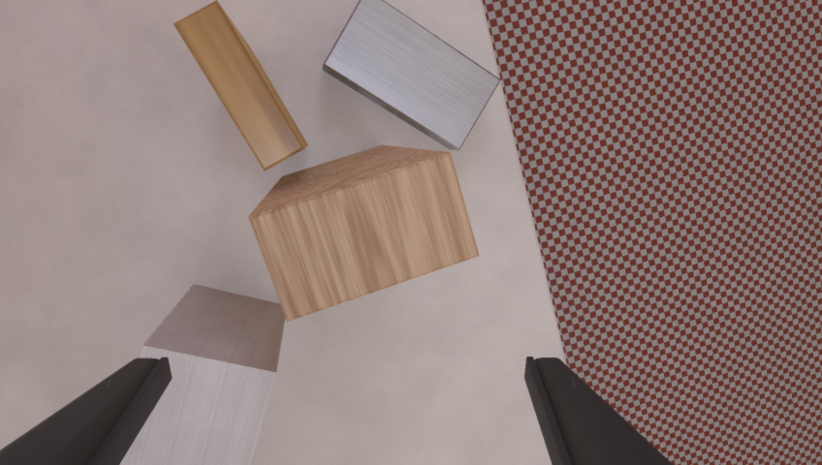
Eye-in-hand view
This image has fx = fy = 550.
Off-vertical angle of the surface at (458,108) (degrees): 90
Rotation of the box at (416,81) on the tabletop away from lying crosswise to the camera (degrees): 31
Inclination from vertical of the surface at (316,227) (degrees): 90
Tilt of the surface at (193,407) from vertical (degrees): 90
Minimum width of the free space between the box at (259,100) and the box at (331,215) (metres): 0.008
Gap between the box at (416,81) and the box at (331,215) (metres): 0.016
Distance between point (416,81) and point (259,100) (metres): 0.100
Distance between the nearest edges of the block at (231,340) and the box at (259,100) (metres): 0.070
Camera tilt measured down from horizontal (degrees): 76
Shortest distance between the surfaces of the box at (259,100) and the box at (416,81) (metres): 0.024
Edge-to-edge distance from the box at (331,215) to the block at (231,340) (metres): 0.039
